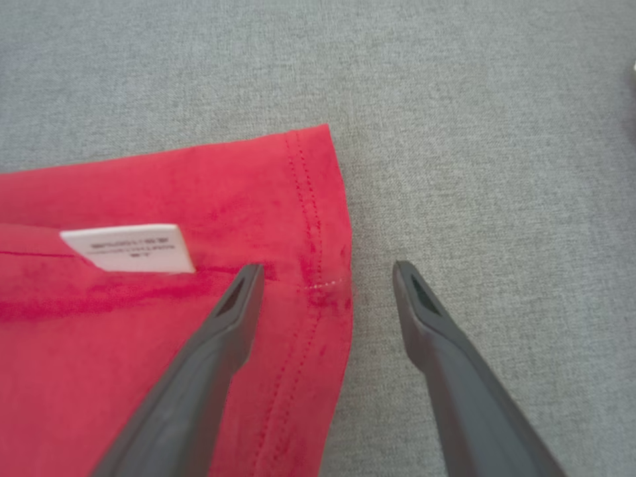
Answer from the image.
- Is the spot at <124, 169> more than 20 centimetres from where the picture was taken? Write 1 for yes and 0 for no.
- 0
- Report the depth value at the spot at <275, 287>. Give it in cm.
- I'd estimate 11.9 centimetres.
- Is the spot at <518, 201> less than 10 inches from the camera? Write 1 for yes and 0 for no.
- 1
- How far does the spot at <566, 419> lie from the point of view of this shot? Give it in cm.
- I'd estimate 9.9 centimetres.
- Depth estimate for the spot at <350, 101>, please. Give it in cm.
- It's 14.0 centimetres away.
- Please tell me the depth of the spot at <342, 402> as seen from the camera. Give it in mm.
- Estimated at 108 millimetres.
